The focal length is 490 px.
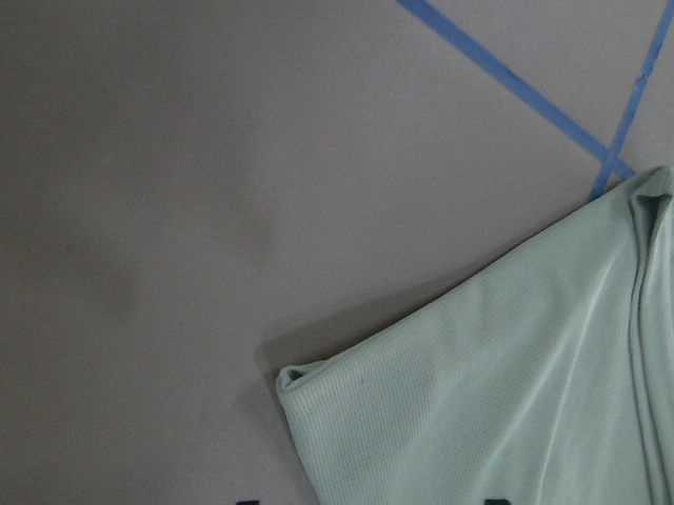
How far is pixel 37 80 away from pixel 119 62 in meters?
0.029

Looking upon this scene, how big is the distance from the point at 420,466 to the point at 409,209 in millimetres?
141

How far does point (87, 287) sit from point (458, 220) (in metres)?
0.179

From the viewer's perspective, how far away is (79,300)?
0.191m

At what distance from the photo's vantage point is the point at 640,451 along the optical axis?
14.11 inches

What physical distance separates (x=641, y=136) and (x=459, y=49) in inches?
5.65

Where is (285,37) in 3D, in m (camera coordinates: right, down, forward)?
(-0.022, -0.093, 0.208)

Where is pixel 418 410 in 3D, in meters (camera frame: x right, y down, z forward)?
(0.043, 0.082, 0.259)

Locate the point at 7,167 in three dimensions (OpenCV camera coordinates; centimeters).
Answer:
(-11.9, -3.2, 17.7)

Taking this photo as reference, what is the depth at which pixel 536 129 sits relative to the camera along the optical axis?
0.879ft

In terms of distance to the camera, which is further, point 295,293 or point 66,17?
point 295,293

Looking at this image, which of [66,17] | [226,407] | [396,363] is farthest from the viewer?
[396,363]

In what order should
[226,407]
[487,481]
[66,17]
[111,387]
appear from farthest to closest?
[487,481], [226,407], [111,387], [66,17]

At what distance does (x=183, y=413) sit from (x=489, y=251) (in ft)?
0.579

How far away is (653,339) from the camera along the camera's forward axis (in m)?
0.341

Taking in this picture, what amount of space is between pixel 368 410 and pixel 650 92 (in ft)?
0.843

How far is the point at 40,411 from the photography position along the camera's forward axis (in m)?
0.192

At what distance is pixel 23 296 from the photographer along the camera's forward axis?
18.3cm

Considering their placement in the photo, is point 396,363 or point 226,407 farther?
point 396,363

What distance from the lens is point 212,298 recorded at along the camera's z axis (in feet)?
0.695

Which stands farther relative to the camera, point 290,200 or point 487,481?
point 487,481

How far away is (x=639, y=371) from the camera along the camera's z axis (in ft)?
1.118

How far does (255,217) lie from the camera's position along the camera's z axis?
0.215 metres
